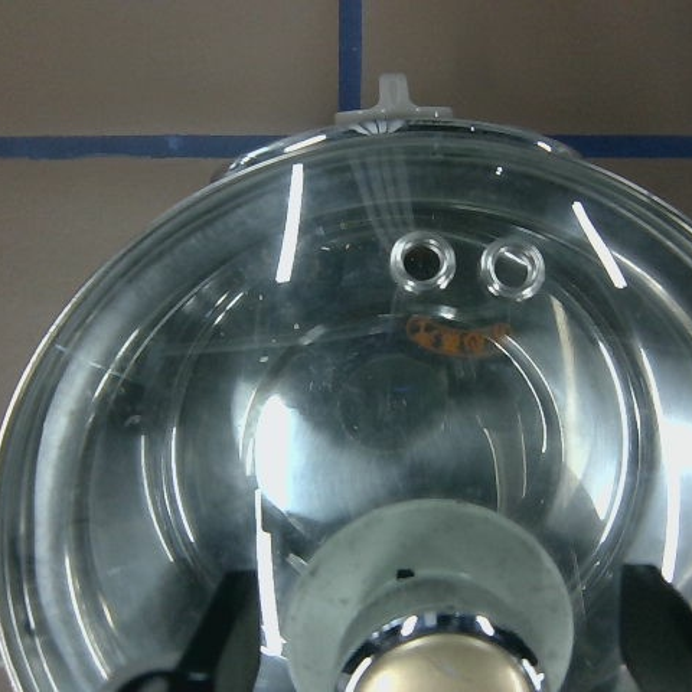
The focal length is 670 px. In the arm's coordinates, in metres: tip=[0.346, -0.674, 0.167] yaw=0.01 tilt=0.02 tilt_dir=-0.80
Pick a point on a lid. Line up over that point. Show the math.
Lid: pixel (423, 371)
Spot straight below the gripper: (437, 592)
Error right in the picture ≈ 0.002 m
Error up in the picture ≈ 0.041 m
Picture right, in the arm's axes = (cos(yaw), sin(yaw)) = (cos(0.01), sin(0.01)) = (1.000, 0.010)
Picture up, in the arm's axes = (-sin(yaw), cos(yaw)) = (-0.010, 1.000)
Move = error right × picture right + error up × picture up = 0.002 × (1.000, 0.010) + 0.041 × (-0.010, 1.000) = (0.002, 0.041) m
New position = tip + move = (0.346, -0.674) + (0.002, 0.041) = (0.348, -0.633) m
Distance to move = √(0.002² + 0.041²) = 0.041 m
Lined up before moving (within 0.02 m)? 0.041 ≥ 0.02, so no
